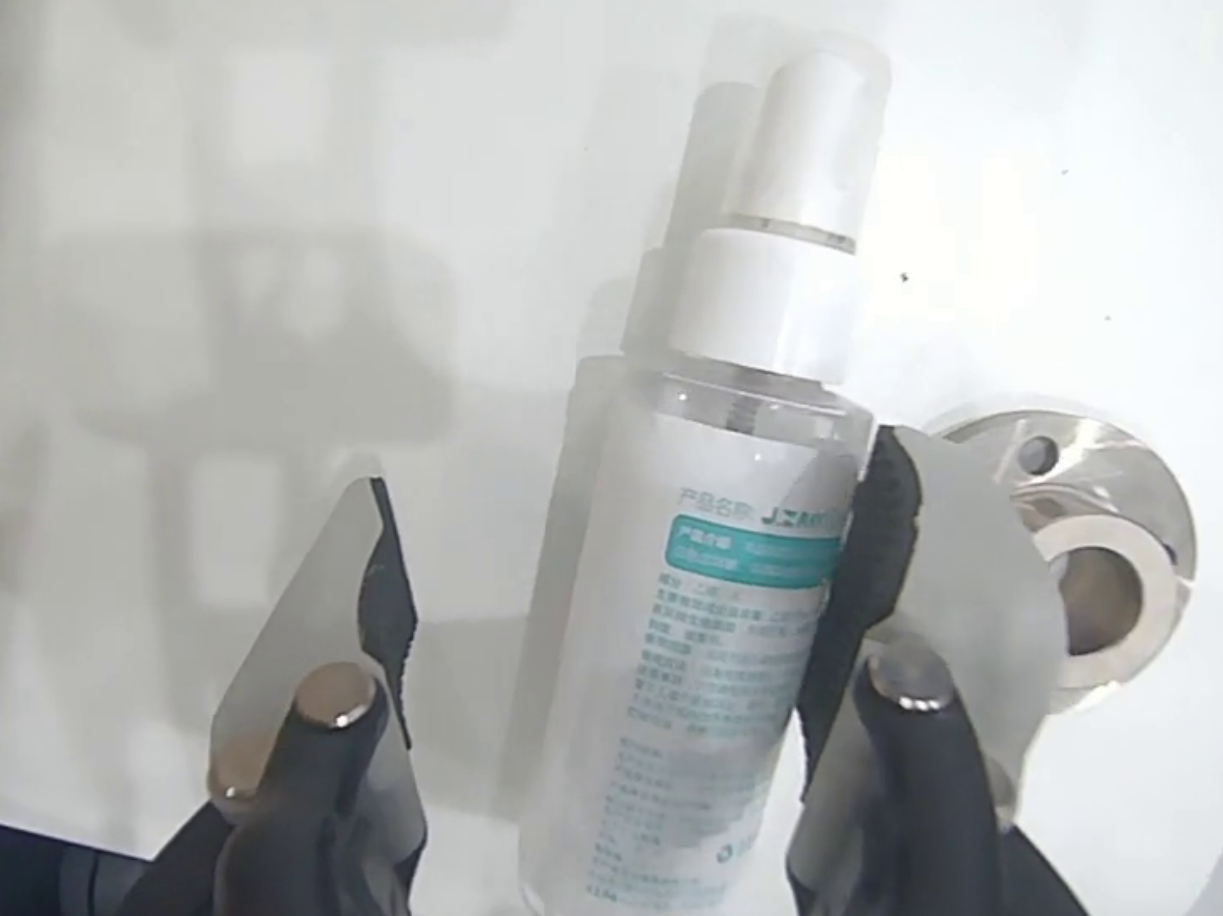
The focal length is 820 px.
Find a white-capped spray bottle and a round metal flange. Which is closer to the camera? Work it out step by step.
White-capped spray bottle: pixel (729, 466), depth ≈ 10.4 cm
Round metal flange: pixel (1105, 508), depth ≈ 13.6 cm
Comparison: 10.4 < 13.6
Closer: white-capped spray bottle
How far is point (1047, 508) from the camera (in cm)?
13.1
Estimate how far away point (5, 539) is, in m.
0.16
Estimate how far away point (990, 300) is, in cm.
13.9
